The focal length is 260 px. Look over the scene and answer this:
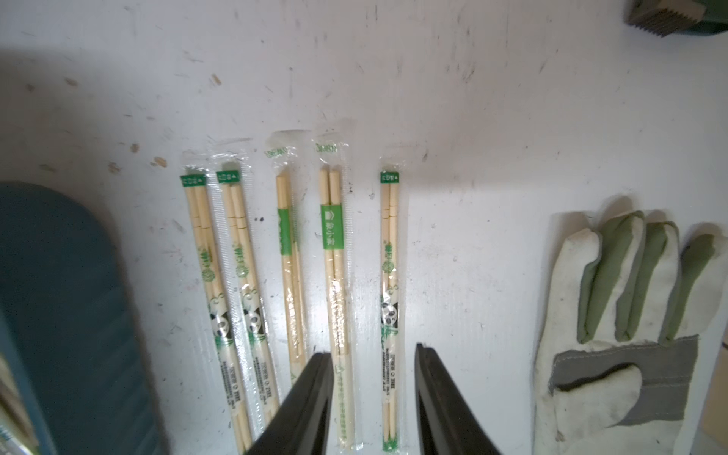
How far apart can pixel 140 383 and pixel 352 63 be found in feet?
0.738

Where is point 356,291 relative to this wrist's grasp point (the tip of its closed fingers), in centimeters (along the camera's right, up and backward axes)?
(-1.0, 0.7, -7.9)

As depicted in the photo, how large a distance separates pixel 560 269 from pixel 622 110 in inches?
4.25

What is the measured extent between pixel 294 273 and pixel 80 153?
13.1 cm

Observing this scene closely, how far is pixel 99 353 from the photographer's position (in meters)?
0.132

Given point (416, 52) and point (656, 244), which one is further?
point (656, 244)

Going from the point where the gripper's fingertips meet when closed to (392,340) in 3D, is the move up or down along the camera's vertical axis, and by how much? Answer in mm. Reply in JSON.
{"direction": "down", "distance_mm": 28}

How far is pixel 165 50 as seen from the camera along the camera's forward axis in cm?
13.5

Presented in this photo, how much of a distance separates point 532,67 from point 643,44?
0.252 ft

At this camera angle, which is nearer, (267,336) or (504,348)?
(267,336)

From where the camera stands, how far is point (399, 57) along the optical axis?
149 millimetres

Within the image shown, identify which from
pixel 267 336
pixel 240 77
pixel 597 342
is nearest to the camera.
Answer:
pixel 240 77

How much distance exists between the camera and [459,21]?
0.149 meters

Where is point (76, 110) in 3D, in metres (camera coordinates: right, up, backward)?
(-0.157, 0.056, -0.136)

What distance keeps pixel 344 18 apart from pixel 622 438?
1.210 feet

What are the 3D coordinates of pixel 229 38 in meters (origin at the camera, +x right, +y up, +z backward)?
(-0.076, 0.093, -0.138)

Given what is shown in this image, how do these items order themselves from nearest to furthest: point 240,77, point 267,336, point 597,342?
1. point 240,77
2. point 267,336
3. point 597,342

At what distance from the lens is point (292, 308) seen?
0.167m

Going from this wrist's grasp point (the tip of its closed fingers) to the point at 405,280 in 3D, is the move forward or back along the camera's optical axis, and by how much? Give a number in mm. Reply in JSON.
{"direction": "forward", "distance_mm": 81}

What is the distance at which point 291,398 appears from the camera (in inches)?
2.90

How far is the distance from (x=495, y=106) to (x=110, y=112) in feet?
0.725

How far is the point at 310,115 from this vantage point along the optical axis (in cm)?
14.9

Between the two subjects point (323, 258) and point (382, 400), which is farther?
point (382, 400)

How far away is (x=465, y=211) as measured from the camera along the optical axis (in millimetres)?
172

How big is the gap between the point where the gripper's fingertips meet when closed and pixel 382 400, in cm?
12.3

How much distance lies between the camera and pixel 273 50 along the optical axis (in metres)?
0.141

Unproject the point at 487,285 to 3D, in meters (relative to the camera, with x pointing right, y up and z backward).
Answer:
(0.085, -0.042, -0.184)
